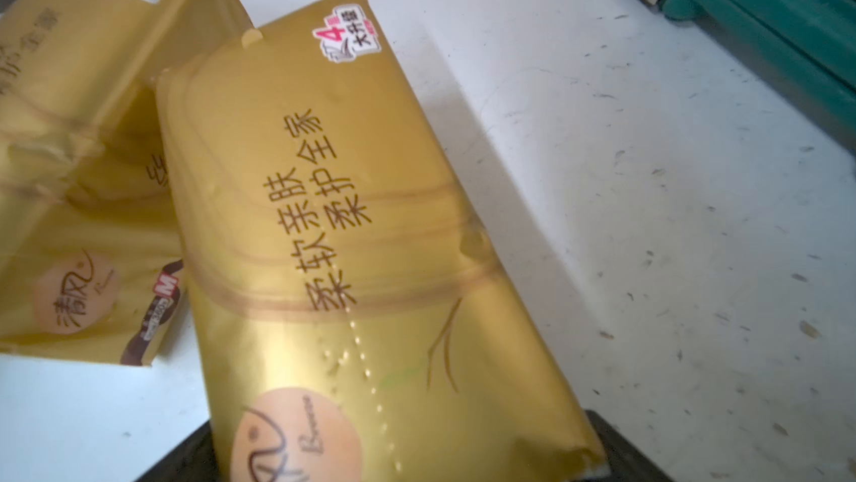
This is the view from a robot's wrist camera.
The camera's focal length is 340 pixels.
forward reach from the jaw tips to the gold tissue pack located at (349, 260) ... 0.8 cm
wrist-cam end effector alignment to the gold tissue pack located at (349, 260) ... left by 1.1 cm / up by 4.8 cm
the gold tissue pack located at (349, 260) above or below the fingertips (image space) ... above
